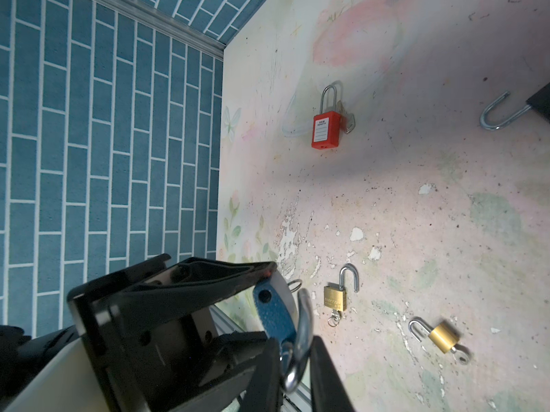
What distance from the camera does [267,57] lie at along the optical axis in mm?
519

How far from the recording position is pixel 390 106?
0.283m

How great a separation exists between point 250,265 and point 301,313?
5.5 centimetres

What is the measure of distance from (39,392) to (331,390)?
115 mm

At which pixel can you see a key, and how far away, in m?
(333, 318), 0.336 m

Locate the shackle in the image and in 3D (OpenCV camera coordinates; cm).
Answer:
(304, 331), at (1.1, 4.4, 8.4)

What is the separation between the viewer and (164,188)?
2.236 feet

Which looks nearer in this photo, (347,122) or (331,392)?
(331,392)

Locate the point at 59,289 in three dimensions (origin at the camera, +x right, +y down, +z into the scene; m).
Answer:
(-0.486, 0.178, 0.555)

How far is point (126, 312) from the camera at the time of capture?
4.64 inches

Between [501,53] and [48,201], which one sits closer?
[501,53]

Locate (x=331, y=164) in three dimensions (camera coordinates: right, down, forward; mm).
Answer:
(88, -58, 356)

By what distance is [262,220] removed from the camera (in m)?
0.503

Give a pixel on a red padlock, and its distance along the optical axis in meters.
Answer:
(327, 129), 0.339 meters

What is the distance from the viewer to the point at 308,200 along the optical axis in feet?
1.287

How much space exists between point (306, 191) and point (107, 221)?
0.516 m

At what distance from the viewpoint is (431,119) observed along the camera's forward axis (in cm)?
24.4

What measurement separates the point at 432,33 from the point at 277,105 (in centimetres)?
28.3

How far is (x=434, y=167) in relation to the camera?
0.784 feet

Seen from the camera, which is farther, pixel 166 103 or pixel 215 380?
pixel 166 103
